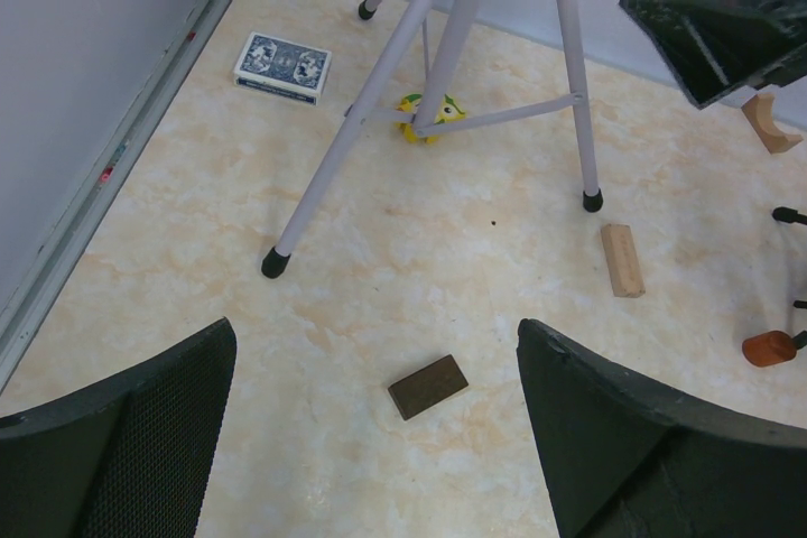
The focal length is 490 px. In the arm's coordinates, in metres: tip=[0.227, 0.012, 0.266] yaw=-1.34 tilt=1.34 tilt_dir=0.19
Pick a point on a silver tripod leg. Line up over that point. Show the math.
Silver tripod leg: pixel (402, 36)
Where the gripper would land: (321, 441)
Error right in the picture ≈ 0.027 m
Error up in the picture ≈ 0.224 m
Picture right, in the arm's axes = (cos(yaw), sin(yaw)) = (cos(-1.34), sin(-1.34)) = (0.229, -0.973)
Picture up, in the arm's axes = (-sin(yaw), cos(yaw)) = (0.973, 0.229)
Move = error right * picture right + error up * picture up = 0.027 * (0.229, -0.973) + 0.224 * (0.973, 0.229) = (0.224, 0.025) m
Target = tip + move = (0.227, 0.012) + (0.224, 0.025) = (0.451, 0.037) m
Length of the move = sqrt(0.224^2 + 0.025^2) = 0.225 m
Lined up to begin with (within 0.02 m)? 0.225 >= 0.02, so no
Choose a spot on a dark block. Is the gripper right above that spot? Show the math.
Dark block: pixel (436, 381)
Where the gripper would land: (321, 441)
Error right in the picture ≈ 0.090 m
Error up in the picture ≈ 0.047 m
Picture right, in the arm's axes = (cos(yaw), sin(yaw)) = (cos(-1.34), sin(-1.34)) = (0.229, -0.973)
Picture up, in the arm's axes = (-sin(yaw), cos(yaw)) = (0.973, 0.229)
Move = error right * picture right + error up * picture up = 0.090 * (0.229, -0.973) + 0.047 * (0.973, 0.229) = (0.066, -0.077) m
Target = tip + move = (0.227, 0.012) + (0.066, -0.077) = (0.293, -0.065) m
Length of the move = sqrt(0.066^2 + (-0.077)^2) = 0.101 m
Lined up (within 0.02 m)? 0.101 >= 0.02, so no
